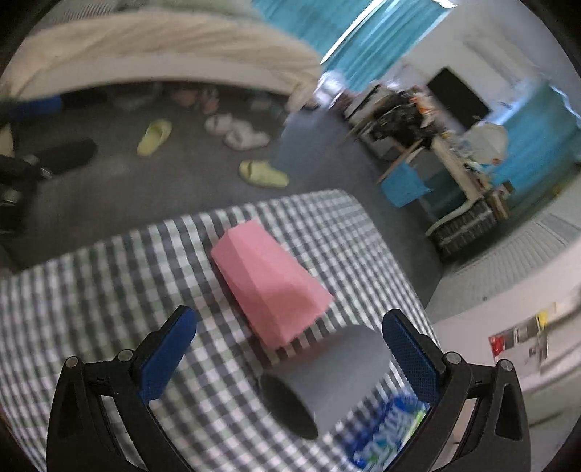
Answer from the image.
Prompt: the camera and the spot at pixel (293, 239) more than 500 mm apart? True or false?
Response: False

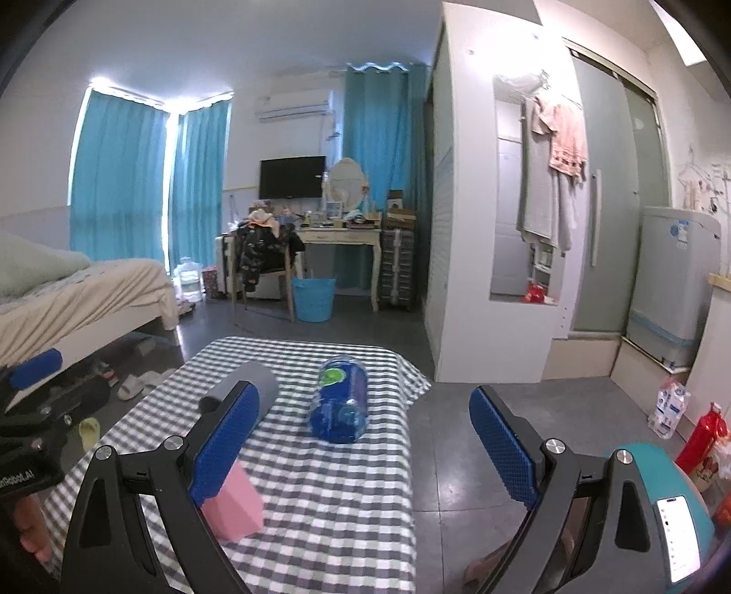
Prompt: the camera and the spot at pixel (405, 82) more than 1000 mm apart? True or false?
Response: True

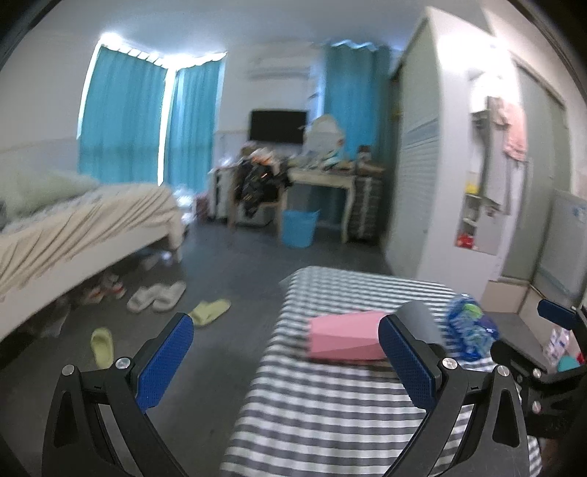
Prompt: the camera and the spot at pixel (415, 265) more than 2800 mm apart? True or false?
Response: False

